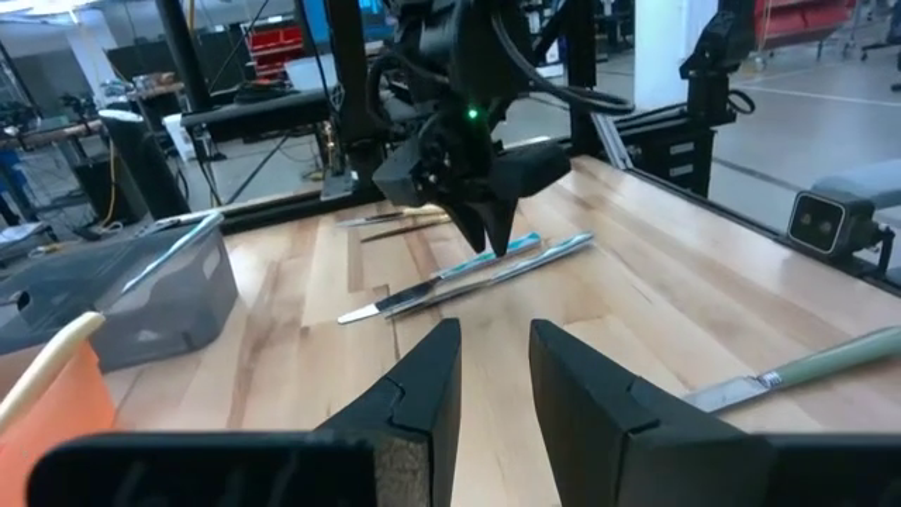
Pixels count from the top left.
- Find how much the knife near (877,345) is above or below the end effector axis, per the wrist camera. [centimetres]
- 9.3 centimetres down.
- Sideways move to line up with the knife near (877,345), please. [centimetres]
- 25.6 centimetres right.
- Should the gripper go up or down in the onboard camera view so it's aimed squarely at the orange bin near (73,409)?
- Down.
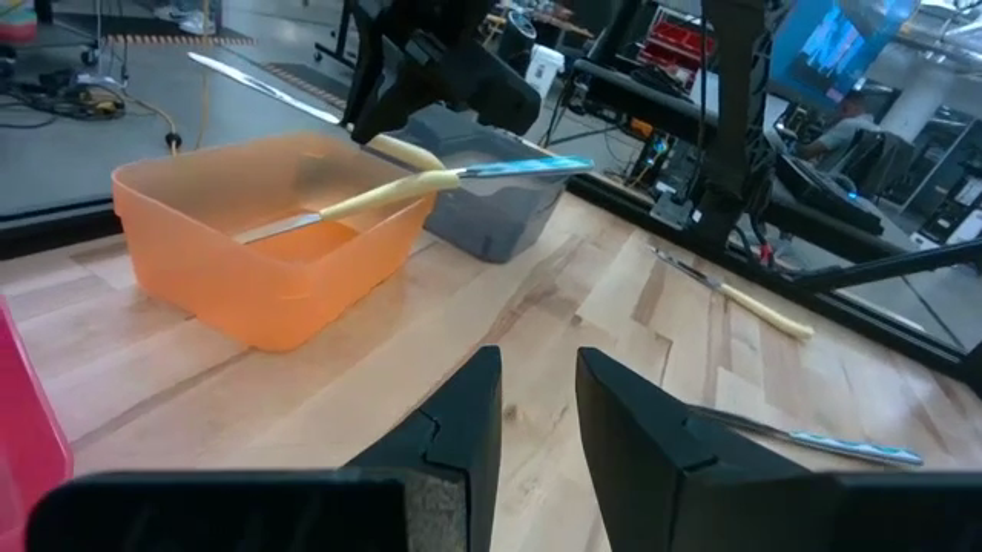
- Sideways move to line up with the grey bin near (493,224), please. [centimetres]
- 1.3 centimetres left.
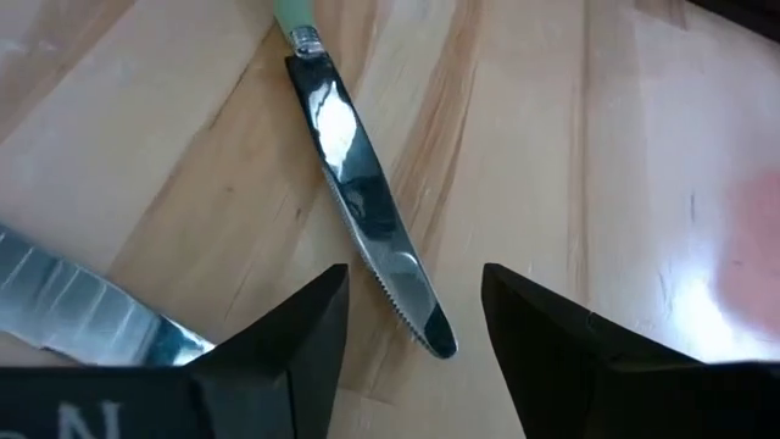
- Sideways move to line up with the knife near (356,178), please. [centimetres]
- 2.0 centimetres left.
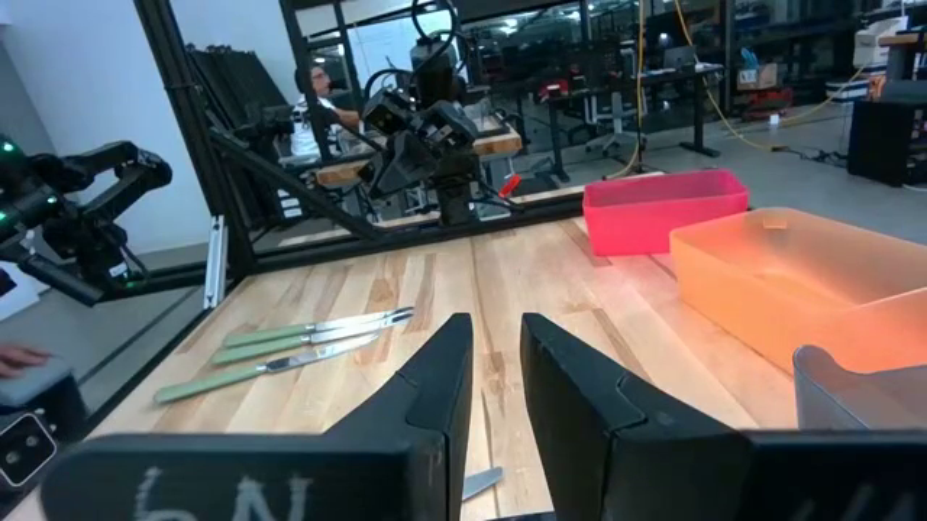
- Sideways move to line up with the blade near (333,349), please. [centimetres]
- 14.3 centimetres left.
